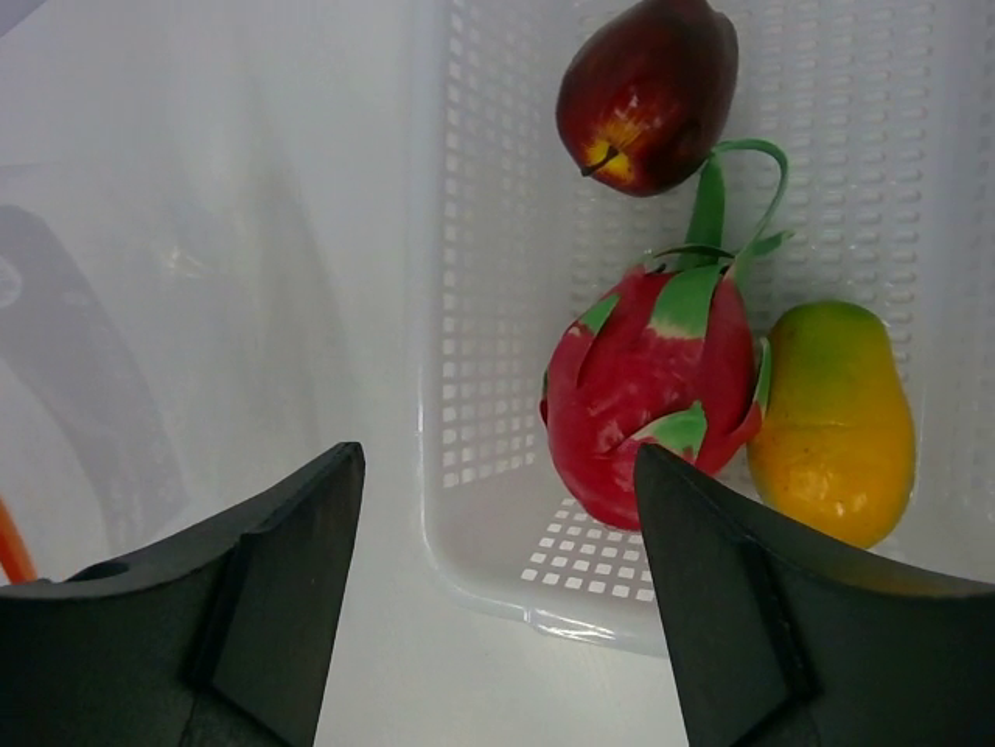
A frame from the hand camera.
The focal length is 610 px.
Q1. How far forward along the tool axis does the yellow-orange oval fruit at (x=830, y=452) sit relative to the gripper's fingertips? I need it in inches. Just the number.
A1. 2.1

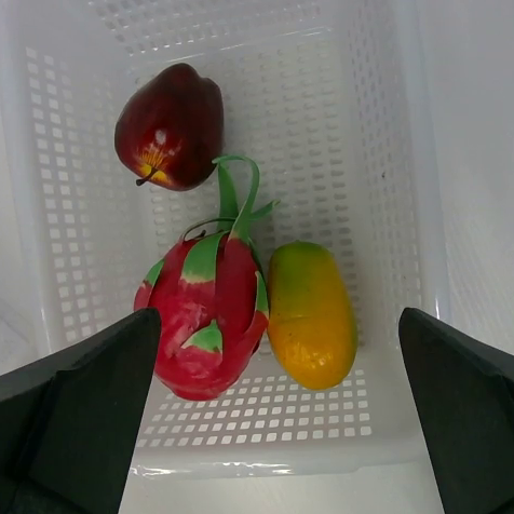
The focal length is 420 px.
Q2. How far forward along the tool axis does the yellow-orange oval fruit at (x=313, y=334) sit relative to the gripper's fingertips? I need it in inches. Just the number.
A2. 2.7

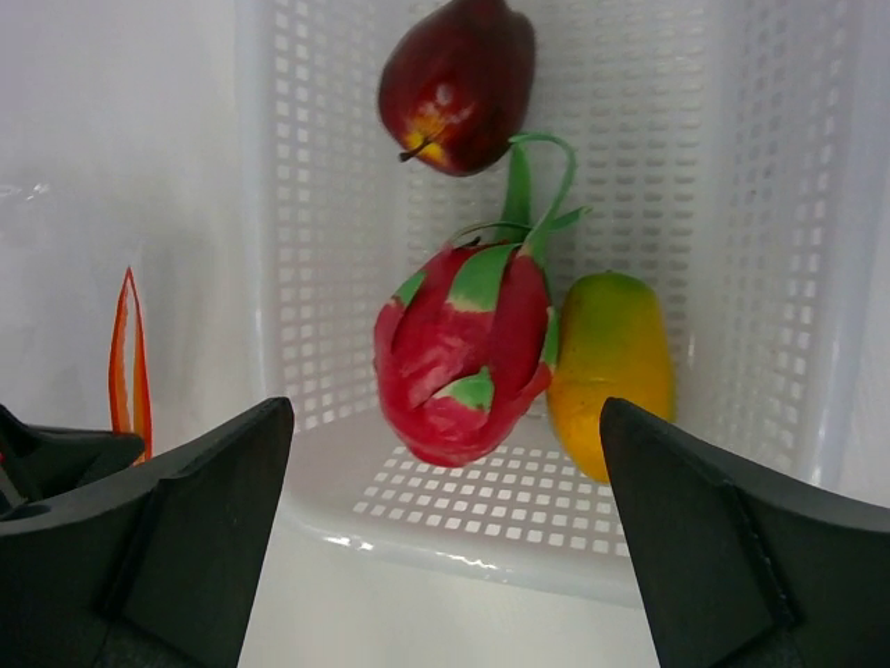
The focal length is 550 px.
Q3. How far forward along the tool axis does the yellow-orange oval fruit at (x=613, y=340) sit relative to the gripper's fingertips? I need it in inches. Just the number.
A3. 3.5

